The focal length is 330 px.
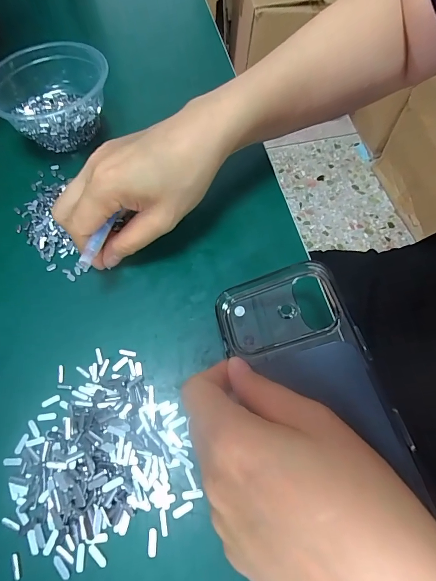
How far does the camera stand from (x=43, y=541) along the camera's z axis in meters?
0.177

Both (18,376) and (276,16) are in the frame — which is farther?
(276,16)

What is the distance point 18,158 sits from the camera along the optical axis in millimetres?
308

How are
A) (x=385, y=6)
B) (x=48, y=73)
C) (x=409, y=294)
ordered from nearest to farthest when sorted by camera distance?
(x=385, y=6) < (x=48, y=73) < (x=409, y=294)

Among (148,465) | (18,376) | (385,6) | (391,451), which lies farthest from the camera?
(385,6)

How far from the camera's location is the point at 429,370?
41.1cm

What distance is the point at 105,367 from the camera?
0.219 metres

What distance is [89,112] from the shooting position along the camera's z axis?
28.8 cm

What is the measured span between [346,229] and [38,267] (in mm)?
1152

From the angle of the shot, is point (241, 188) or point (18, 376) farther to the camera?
point (241, 188)

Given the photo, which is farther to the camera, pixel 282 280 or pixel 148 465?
pixel 282 280

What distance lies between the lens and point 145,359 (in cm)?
22.5

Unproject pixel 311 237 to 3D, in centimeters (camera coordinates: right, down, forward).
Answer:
(31.8, -18.7, 119.5)

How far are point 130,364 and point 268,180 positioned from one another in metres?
0.199

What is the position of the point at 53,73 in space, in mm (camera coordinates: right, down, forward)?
(-165, -216, 306)

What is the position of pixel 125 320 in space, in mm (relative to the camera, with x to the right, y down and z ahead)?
(-69, 22, 235)

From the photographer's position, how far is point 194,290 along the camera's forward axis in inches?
9.74

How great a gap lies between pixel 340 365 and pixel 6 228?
27.8 cm

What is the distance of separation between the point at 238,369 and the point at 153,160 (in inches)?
5.36

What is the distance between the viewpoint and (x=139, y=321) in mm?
236

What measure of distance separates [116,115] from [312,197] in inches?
30.02

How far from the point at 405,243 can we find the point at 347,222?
20.2 centimetres

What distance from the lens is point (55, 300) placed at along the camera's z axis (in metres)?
0.242
